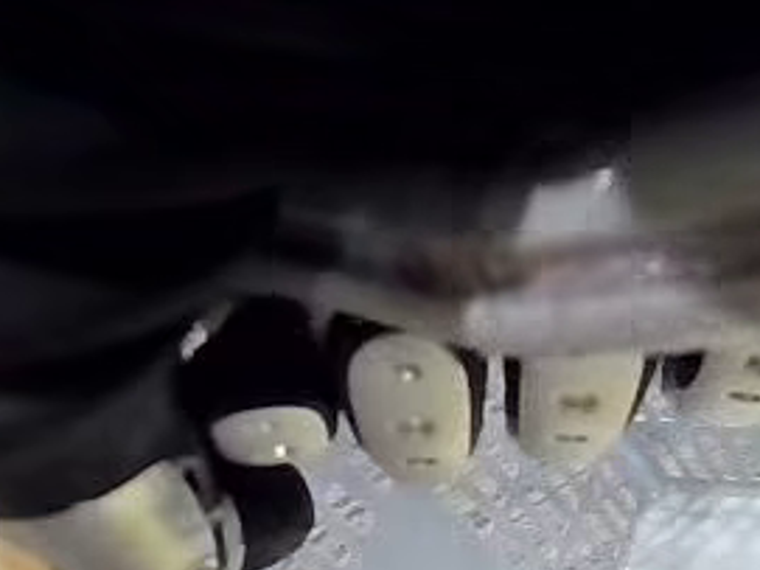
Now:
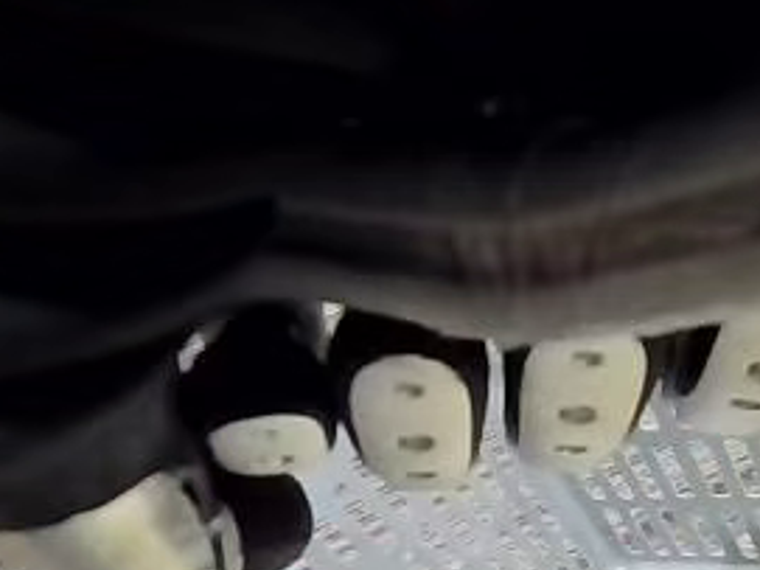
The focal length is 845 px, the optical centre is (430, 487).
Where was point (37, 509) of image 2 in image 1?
on the gripper
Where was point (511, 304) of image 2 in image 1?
on the gripper
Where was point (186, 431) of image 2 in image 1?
on the gripper
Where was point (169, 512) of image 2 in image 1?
on the gripper
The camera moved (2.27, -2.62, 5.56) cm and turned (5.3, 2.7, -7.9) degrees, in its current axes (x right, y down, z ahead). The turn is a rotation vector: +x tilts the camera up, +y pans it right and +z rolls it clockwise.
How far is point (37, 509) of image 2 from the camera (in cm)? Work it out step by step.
Same point in image 1: it moves with the camera, so can't triangulate
Depth ≈ 7.4 cm
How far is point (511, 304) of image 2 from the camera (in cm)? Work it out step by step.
Same point in image 1: it moves with the camera, so can't triangulate
Depth ≈ 6.3 cm
